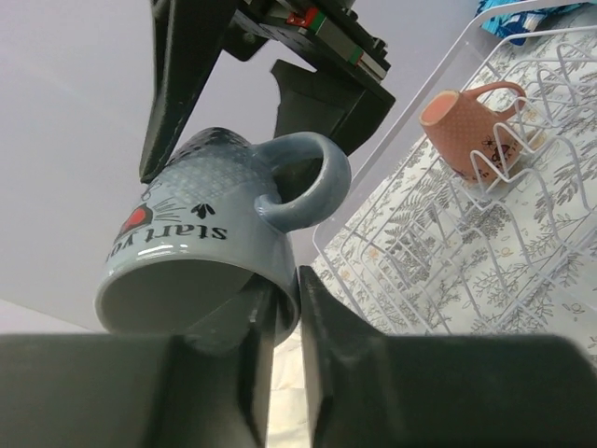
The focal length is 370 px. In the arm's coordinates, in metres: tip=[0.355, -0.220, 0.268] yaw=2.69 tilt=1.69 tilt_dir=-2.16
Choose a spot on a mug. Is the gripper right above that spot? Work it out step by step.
Mug: at (208, 228)
Going straight down, the gripper lands at: (287, 271)
Gap right in the picture ≈ 0.015 m, after correcting for the viewing angle (in raw pixels, the point is left of the landing spot)
Gap up in the picture ≈ -0.019 m, after correcting for the viewing angle (in raw pixels, the point is above the landing spot)
Picture right, in the arm's axes = (cos(yaw), sin(yaw)) = (cos(2.69), sin(2.69)) = (-0.900, 0.436)
Picture up, in the arm's axes = (-sin(yaw), cos(yaw)) = (-0.436, -0.900)
Move = gap right × picture right + gap up × picture up = 0.015 × (-0.900, 0.436) + (-0.019) × (-0.436, -0.900) = (-0.005, 0.024) m
New position = tip + move = (0.355, -0.220) + (-0.005, 0.024) = (0.350, -0.196) m
Length of the move = √((-0.005)² + 0.024²) = 0.025 m
Lined up (within 0.02 m)? 0.025 ≥ 0.02, so no
